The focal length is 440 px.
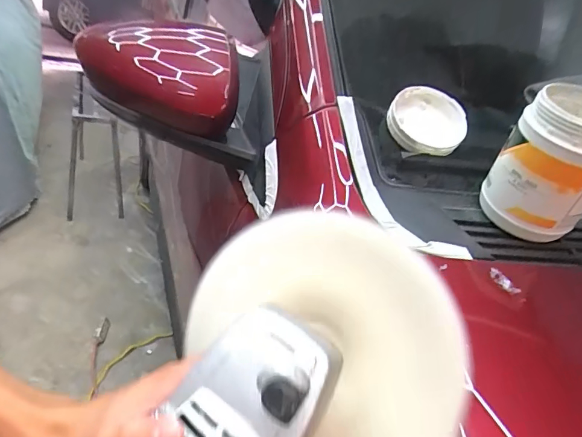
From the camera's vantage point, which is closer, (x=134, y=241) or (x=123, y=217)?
(x=134, y=241)

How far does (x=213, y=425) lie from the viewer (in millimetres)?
249

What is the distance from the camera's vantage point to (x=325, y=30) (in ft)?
4.81

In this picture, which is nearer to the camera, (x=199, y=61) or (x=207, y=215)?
(x=199, y=61)

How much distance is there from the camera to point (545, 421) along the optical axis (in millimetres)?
620

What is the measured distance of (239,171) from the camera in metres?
0.63

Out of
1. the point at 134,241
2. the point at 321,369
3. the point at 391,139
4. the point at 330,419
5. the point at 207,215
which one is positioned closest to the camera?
the point at 321,369

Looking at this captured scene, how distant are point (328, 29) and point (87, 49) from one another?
99.6cm

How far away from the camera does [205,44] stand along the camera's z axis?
2.023 ft

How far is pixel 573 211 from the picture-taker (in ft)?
1.42

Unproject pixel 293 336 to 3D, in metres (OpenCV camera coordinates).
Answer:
(0.001, 0.073, 0.270)

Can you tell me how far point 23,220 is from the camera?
1.87 m

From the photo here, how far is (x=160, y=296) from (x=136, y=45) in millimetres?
1319

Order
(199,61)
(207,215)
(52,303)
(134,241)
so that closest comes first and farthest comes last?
1. (199,61)
2. (207,215)
3. (52,303)
4. (134,241)

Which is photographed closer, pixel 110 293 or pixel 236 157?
pixel 236 157

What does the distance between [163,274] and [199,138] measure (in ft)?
4.32

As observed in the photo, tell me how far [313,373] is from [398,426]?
0.353 feet

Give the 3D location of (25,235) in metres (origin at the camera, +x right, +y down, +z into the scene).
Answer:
(-1.127, 0.073, 1.841)

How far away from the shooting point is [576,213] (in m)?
0.44

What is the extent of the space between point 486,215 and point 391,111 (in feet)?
0.55

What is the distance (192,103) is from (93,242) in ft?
4.85

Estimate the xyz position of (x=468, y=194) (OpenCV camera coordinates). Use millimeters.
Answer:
(210, -28, 518)

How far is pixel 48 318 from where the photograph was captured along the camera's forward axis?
5.263ft
